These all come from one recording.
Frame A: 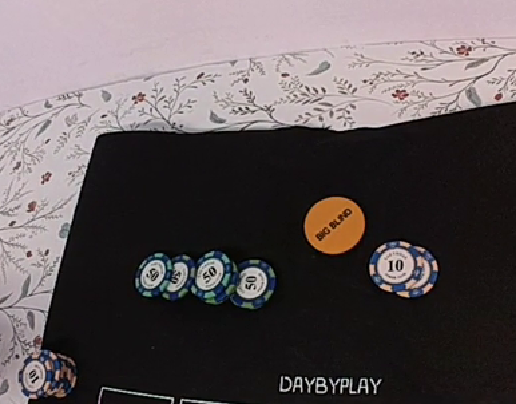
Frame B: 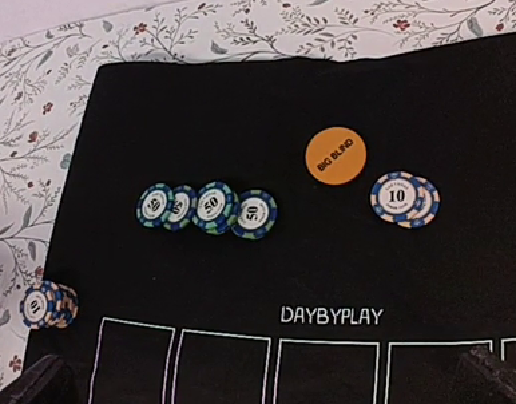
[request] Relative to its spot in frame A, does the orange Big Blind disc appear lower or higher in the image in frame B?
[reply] higher
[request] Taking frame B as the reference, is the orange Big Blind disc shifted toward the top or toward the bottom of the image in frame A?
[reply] toward the bottom
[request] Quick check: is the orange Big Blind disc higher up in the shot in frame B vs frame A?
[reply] yes
